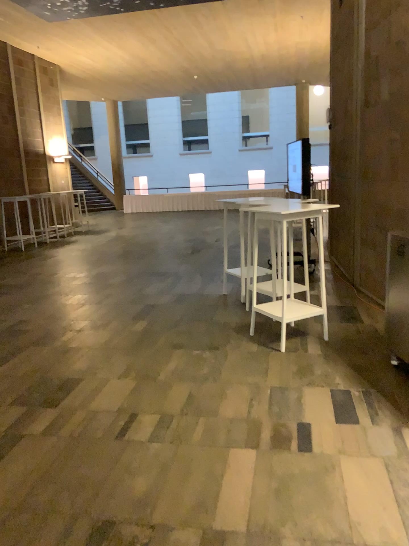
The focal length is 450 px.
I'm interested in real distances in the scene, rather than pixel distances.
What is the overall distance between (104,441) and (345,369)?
1836 mm

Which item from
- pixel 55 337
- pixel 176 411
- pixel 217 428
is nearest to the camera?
pixel 217 428

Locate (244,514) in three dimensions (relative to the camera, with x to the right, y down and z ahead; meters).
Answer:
(0.18, 1.10, 2.02)

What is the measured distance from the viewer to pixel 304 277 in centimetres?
455

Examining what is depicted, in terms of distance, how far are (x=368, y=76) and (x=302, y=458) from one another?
396 centimetres

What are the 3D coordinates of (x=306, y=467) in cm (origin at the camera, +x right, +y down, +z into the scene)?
(53, 102, 231)

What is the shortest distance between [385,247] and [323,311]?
1131 millimetres

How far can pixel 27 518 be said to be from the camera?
204 centimetres

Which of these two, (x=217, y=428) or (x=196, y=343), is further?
(x=196, y=343)

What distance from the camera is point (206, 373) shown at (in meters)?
3.46

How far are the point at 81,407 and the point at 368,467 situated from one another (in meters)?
1.81

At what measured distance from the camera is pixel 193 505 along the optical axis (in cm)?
208

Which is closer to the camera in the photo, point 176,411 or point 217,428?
point 217,428

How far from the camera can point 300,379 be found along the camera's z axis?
3.29 metres

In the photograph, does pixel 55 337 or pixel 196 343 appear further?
pixel 55 337

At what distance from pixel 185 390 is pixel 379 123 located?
329cm

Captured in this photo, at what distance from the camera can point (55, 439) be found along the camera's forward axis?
2.67m

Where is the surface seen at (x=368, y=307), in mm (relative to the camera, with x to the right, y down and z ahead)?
(1756, 427, 4820)

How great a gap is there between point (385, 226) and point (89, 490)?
3.70 metres

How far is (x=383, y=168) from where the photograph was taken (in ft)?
14.9

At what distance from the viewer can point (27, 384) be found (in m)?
3.41

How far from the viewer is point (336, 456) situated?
2.38 meters

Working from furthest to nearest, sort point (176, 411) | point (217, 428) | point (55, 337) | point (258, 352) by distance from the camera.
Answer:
point (55, 337)
point (258, 352)
point (176, 411)
point (217, 428)
